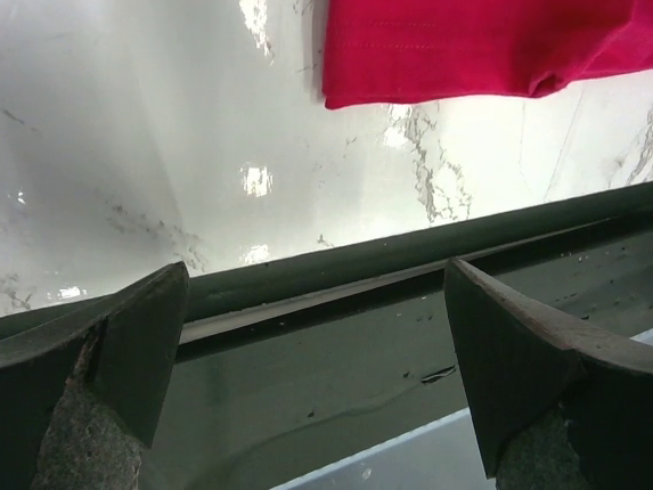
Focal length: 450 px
[INFO] the cloth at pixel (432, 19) L-R distance from jaws: 0.039 m right.
[INFO] the cloth along-axis offset from the gripper tips: 0.061 m.
